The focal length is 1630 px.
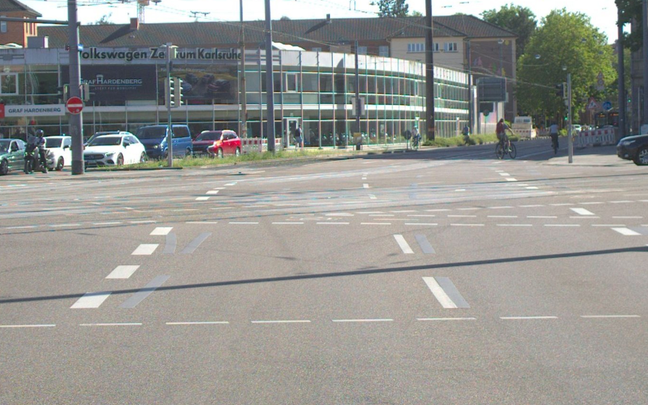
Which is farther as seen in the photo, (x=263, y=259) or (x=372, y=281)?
(x=263, y=259)

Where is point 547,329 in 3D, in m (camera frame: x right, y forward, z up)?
(1.78, 13.11, -1.01)

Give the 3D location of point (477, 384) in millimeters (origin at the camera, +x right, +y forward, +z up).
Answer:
(947, 10152, -1119)

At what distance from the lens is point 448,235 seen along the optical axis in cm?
2344

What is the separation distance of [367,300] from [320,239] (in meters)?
7.45

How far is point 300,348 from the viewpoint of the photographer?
12.1 meters

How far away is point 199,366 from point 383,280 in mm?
6584

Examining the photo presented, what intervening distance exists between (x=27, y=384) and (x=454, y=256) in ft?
35.0

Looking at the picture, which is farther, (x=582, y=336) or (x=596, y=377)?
(x=582, y=336)

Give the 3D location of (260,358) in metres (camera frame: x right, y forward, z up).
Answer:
(-0.44, 11.36, -1.08)

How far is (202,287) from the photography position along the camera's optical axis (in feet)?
54.6

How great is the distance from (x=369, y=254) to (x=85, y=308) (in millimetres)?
6430

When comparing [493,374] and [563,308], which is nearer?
[493,374]

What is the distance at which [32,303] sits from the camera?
15070 millimetres

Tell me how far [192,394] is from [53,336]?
10.6ft

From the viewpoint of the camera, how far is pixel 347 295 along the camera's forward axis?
15817 millimetres

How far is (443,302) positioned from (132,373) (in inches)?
203

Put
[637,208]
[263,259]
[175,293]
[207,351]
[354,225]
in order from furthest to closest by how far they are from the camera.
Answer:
[637,208]
[354,225]
[263,259]
[175,293]
[207,351]

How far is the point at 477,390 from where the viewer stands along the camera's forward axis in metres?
9.98

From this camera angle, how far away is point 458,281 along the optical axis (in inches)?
666

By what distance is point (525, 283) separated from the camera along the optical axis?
17.3m

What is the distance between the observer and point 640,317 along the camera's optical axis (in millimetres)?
14123

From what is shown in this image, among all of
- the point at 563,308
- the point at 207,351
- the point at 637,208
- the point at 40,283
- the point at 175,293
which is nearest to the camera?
the point at 207,351
